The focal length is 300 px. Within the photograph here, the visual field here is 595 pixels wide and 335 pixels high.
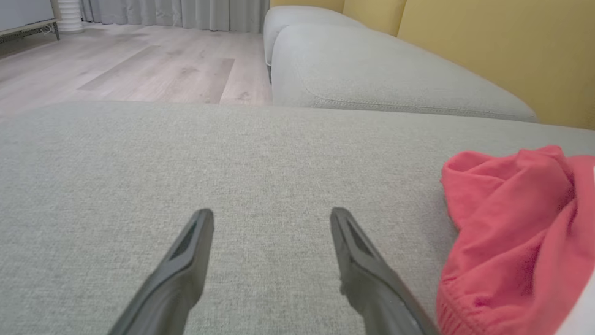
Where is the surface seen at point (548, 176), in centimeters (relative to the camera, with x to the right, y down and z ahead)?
(13.4, 0.5, 16.8)

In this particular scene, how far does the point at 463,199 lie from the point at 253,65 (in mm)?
2207

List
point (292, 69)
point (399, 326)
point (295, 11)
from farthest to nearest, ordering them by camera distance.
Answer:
point (295, 11) > point (292, 69) > point (399, 326)

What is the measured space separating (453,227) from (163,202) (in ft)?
0.706

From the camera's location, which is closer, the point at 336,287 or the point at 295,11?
the point at 336,287

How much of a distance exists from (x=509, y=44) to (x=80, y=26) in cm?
336.6

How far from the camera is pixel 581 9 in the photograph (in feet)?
2.311

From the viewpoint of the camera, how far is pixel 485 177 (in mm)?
202

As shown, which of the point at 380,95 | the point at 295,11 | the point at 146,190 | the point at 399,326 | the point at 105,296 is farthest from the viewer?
the point at 295,11

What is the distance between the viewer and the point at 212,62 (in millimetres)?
2176

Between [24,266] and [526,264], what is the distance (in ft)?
0.882

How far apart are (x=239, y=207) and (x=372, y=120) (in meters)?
0.248

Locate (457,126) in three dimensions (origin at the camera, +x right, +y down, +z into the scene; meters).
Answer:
(0.209, -0.053, 0.418)

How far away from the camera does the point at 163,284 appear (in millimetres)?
69

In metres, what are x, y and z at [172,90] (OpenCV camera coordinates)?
(-0.661, -0.407, 1.573)

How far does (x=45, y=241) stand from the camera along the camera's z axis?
173 mm

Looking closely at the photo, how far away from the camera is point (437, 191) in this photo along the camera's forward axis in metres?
0.264

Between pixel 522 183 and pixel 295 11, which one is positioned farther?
pixel 295 11

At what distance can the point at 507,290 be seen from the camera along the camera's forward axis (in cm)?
13.2

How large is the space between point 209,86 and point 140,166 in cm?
155.2

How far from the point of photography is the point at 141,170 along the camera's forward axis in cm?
24.7

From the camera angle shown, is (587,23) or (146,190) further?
(587,23)

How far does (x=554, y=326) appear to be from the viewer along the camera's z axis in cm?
11.2
